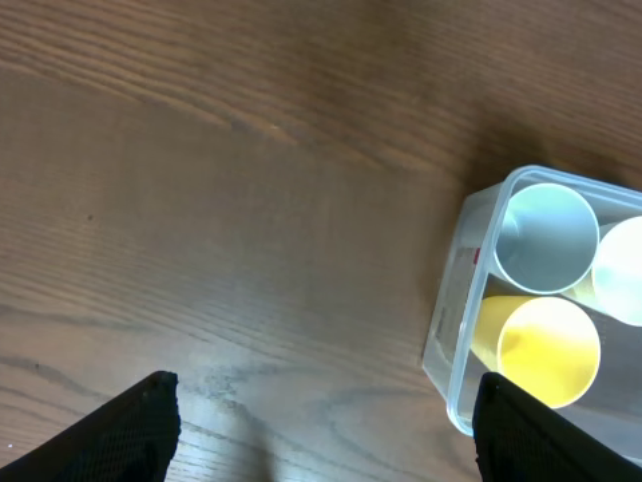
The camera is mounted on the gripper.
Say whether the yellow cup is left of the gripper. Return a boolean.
false
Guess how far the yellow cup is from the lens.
approx. 327mm
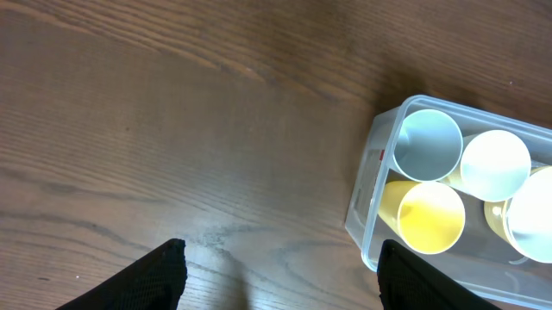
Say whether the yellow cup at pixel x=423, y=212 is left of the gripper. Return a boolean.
false
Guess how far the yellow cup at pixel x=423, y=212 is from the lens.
approx. 322mm
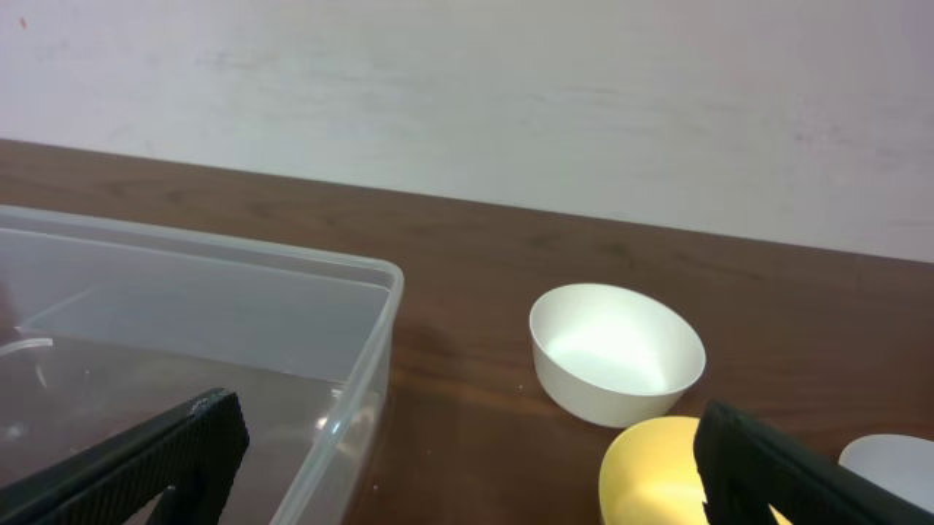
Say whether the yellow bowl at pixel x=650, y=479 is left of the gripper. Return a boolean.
false
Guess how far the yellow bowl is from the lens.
approx. 272mm
